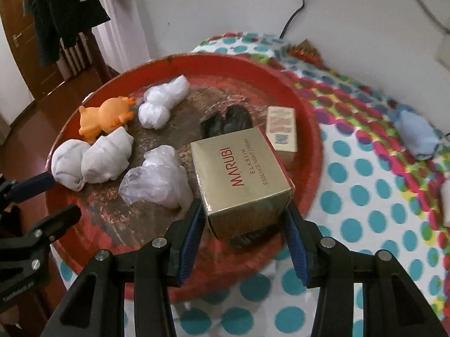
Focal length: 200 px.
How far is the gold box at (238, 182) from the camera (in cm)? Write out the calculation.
True span ~ 4.2 cm
Endpoints: (200, 193), (285, 171)
Span in the image = sqrt((285 - 200)**2 + (193 - 171)**2) = 88 px
Distance = focal length * true span / span in the image = 200 * 4.2 / 88 = 9.5 cm
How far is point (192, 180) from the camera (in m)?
0.193
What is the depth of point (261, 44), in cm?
33.3
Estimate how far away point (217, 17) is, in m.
0.432
